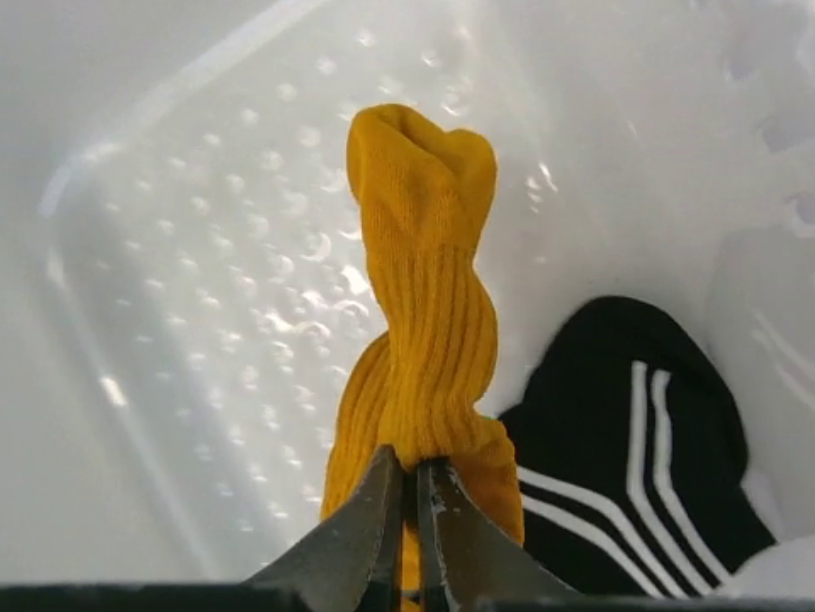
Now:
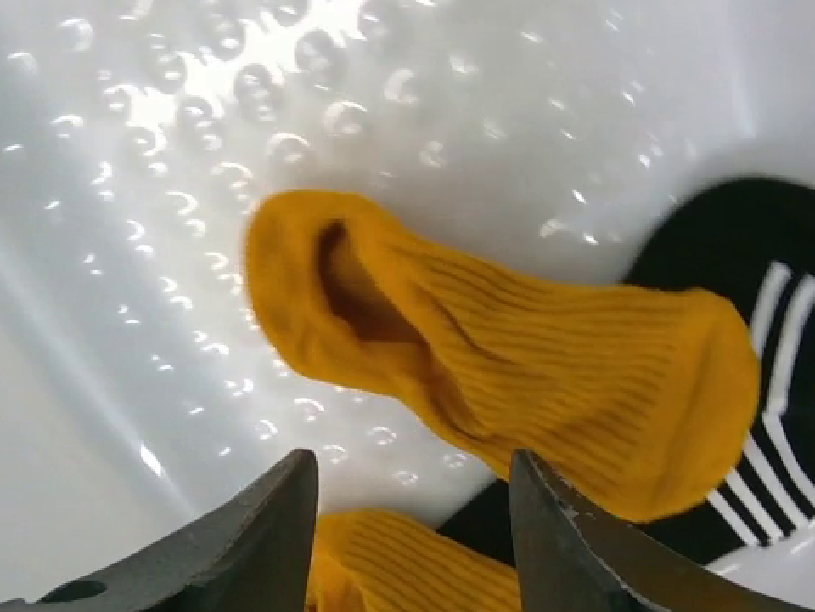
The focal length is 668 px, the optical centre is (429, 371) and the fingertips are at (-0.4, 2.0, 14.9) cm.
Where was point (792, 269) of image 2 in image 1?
[648, 366]
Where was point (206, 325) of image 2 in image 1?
[255, 460]
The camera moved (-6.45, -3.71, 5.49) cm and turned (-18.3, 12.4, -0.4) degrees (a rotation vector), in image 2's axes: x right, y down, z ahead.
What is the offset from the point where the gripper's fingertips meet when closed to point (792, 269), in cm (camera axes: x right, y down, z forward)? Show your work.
In image 1: (648, 366)
Lens distortion: small
Without the rotation = (648, 366) rotated by (18.3, -12.4, 0.4) degrees = (503, 150)
Disparity in x = 503 - 792 = -289 px
Pixels from centre = 503 - 429 = 74 px
Depth = (focal length * move right - pixels from centre * move ahead) / disparity = (668 * (-6.45) - 74 * 5.49) / (-289) = (-4308.6 - 406.26) / (-289) = -4714.86 / (-289) = 16.3 cm
Right of the camera = (x - centre x) * depth / focal length = (792 - 429) * 16.3 / 668 = 8.9 cm
Down from the camera = (y - centre y) * depth / focal length = (269 - 371) * 16.3 / 668 = -2.5 cm
From the fingertips = (right, down, depth) - fingertips = (8.9, -2.5, 16.3) - (-0.4, 2.0, 14.9) = (9.3, -4.5, 1.4) cm
Would the fingertips close on that exact spot? no
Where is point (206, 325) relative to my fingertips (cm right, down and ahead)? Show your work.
In image 1: (255, 460)
Lens distortion: small
Without the rotation = (255, 460) rotated by (18.3, -12.4, 0.4) degrees = (85, 240)
Disparity in x = 85 - 206 = -121 px
Pixels from centre = 85 - 429 = -344 px
Depth = (focal length * move right - pixels from centre * move ahead) / disparity = (668 * (-6.45) - (-344) * 5.49) / (-121) = (-4308.6 - (-1888.56)) / (-121) = -2420.04 / (-121) = 20.0 cm
Right of the camera = (x - centre x) * depth / focal length = (206 - 429) * 20.0 / 668 = -6.7 cm
Down from the camera = (y - centre y) * depth / focal length = (325 - 371) * 20.0 / 668 = -1.4 cm
From the fingertips = (right, down, depth) - fingertips = (-6.7, -1.4, 20.0) - (-0.4, 2.0, 14.9) = (-6.3, -3.4, 5.1) cm
Would the fingertips close on that exact spot? no
